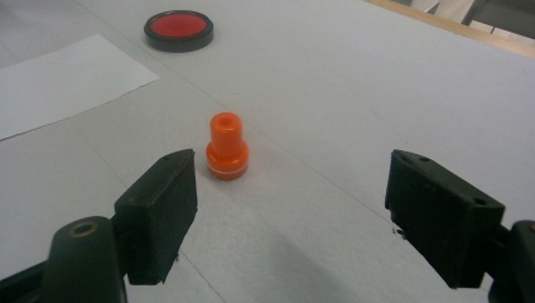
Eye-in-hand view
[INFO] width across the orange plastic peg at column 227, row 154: 24 mm
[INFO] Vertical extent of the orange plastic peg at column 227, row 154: 37 mm
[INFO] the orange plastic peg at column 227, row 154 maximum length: 41 mm
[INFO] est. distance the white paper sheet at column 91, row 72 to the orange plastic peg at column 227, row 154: 168 mm
